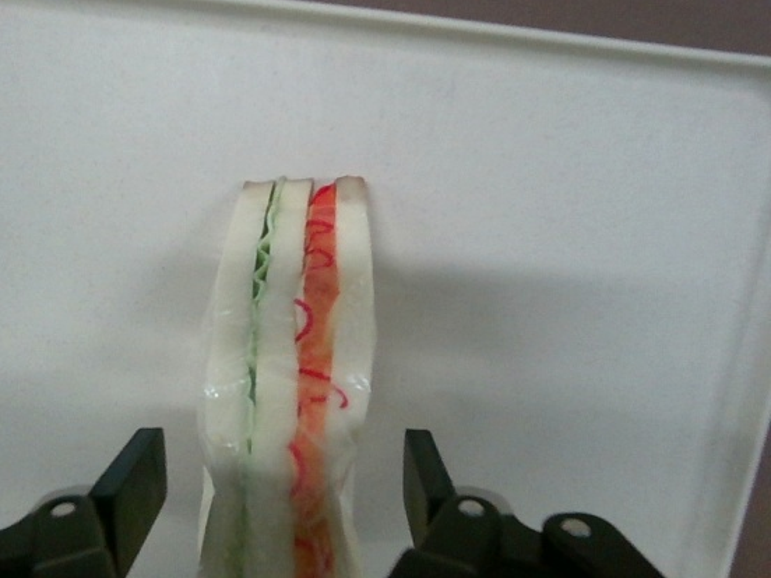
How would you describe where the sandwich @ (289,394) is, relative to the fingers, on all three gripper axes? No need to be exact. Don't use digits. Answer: right by zero centimetres, then up by two centimetres, then back by two centimetres
